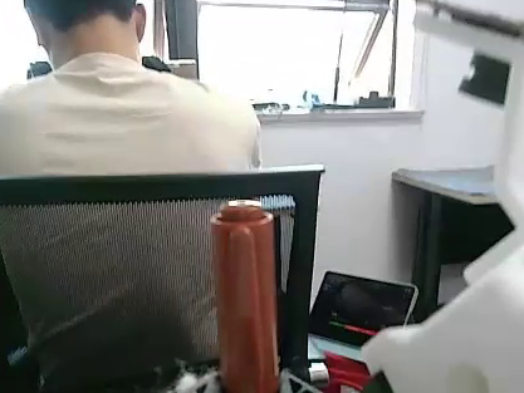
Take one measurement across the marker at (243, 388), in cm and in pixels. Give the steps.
Physical size ≈ 1.2 cm
Edge pixels: (224, 389), (278, 387)
Size in pixels = √((278 − 224)² + (389 − 387)²) = 54 px
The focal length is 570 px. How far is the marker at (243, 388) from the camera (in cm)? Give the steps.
Distance = focal length × physical size / size in pixels = 570 × 1.2 / 54 = 12.7 cm
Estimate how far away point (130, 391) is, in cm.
75.1
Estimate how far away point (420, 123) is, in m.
2.306
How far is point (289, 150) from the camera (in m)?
2.219
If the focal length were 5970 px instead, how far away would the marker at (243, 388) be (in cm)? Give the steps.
Distance = focal length × physical size / size in pixels = 5970 × 1.2 / 54 = 132.7 cm
